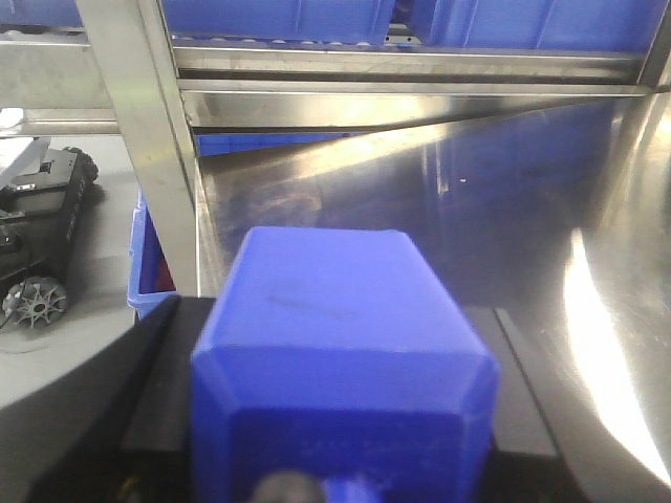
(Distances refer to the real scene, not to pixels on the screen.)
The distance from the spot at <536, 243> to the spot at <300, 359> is 401mm.
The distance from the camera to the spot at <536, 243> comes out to 429mm.
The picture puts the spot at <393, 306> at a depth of 84mm.
